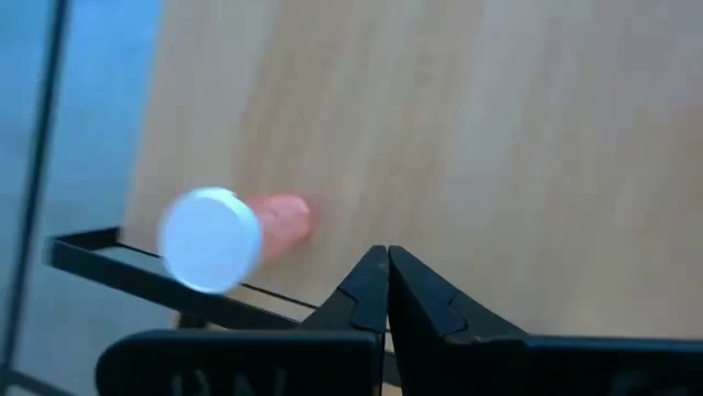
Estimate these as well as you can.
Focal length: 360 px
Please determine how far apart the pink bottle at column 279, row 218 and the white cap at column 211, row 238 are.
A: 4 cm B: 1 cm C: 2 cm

A

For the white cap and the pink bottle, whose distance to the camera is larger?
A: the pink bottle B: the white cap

A

